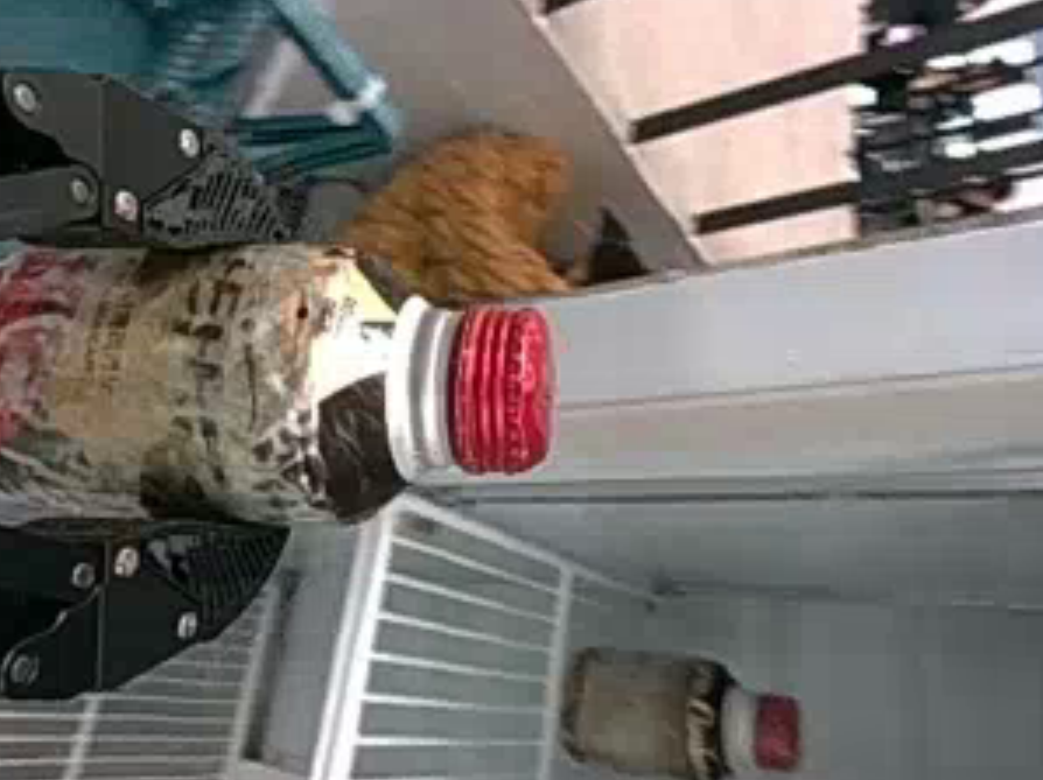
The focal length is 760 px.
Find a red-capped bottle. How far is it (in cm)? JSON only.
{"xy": [236, 386], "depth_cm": 14.1}
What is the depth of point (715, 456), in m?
0.27
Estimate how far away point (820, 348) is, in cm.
21.0
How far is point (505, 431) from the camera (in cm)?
14.8
